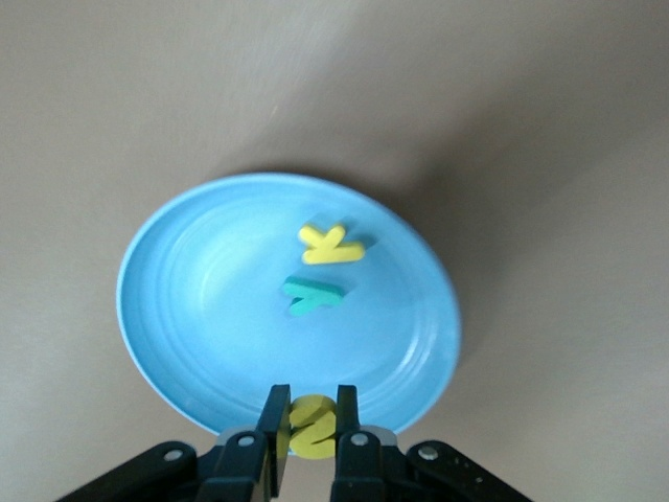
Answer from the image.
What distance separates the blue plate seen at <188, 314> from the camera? Somewhere near 25.1cm.
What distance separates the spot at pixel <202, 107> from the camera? Somewhere near 20.5cm.
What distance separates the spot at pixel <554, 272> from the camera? Somewhere near 23.0cm.
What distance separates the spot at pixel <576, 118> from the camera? Somewhere near 19.4cm.
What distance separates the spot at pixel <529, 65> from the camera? Somewhere near 18.6cm.
